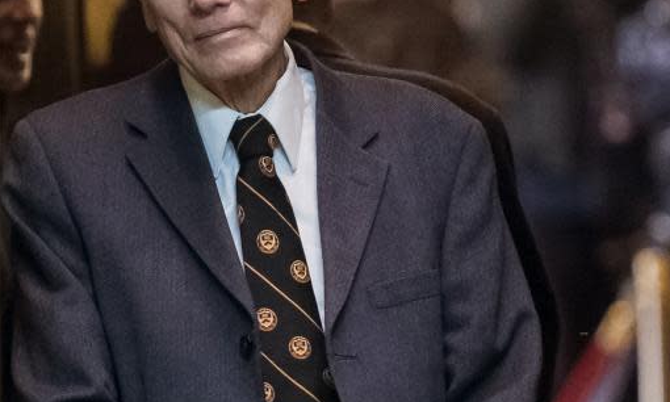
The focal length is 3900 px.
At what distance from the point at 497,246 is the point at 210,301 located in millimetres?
410

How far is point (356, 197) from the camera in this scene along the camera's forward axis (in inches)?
201

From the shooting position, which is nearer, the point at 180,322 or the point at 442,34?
the point at 180,322

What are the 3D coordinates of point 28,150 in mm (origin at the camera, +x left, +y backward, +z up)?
(403, -5110, 66)

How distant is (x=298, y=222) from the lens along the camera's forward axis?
16.8ft

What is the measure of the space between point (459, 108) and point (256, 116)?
2.12 ft

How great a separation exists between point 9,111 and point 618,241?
958 mm

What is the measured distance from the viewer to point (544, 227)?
19.7 ft

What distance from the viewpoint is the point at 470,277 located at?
5.06 meters

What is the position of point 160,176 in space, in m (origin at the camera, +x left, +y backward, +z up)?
(0.23, -5.09, 0.03)

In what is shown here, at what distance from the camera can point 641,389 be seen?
19.9ft

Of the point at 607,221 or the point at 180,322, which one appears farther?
the point at 607,221

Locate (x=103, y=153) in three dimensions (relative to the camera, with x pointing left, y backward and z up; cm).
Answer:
(30, -511, 6)

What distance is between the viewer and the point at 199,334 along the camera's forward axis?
4.96m

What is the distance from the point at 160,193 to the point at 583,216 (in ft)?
3.73

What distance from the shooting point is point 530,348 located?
5074mm

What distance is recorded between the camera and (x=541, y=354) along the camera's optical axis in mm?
5594

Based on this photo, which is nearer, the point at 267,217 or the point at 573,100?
the point at 267,217

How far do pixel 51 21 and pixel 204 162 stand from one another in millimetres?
868

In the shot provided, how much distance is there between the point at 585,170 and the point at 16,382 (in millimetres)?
1302

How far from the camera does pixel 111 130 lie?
203 inches
